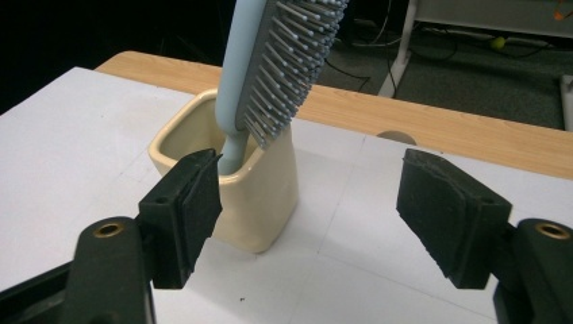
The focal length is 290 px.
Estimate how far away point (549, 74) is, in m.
1.411
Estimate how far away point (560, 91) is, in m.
1.329
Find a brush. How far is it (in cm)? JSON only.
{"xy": [283, 30], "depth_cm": 13.3}
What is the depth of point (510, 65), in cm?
148.7
